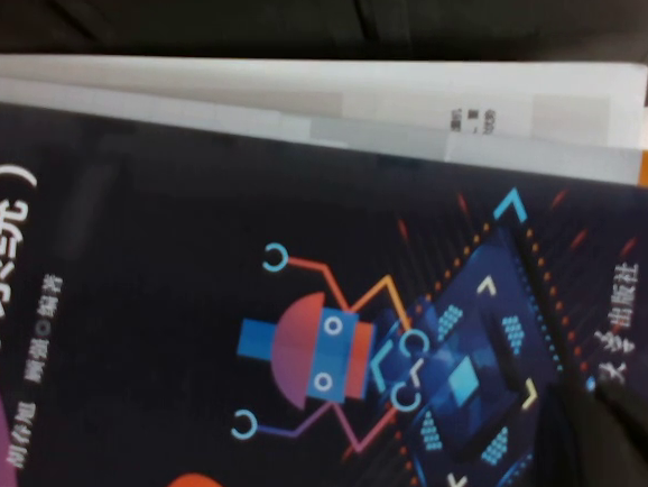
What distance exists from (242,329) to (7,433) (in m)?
0.064

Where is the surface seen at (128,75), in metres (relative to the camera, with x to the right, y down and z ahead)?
(-0.058, -0.050, 0.204)

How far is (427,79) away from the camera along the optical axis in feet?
0.615

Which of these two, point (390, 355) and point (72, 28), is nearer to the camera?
point (390, 355)

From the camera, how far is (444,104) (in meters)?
0.185

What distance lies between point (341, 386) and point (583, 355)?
51 mm

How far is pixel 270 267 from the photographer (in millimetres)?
158

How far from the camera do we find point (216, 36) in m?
0.193

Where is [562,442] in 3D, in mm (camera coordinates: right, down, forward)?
(36, 30, 103)

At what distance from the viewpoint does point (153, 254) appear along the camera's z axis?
165mm

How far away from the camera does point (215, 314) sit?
15.9cm

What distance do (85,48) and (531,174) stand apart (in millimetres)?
138

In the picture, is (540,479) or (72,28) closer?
(540,479)

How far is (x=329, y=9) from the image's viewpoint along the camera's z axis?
0.173 metres

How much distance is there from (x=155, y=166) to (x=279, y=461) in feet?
0.251

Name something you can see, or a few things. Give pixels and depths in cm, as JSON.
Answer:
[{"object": "navy-and-orange robot book", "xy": [298, 339], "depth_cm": 15.4}]

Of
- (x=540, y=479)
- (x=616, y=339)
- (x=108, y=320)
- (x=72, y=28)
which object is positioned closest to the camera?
(x=540, y=479)

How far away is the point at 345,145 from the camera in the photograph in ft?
0.561
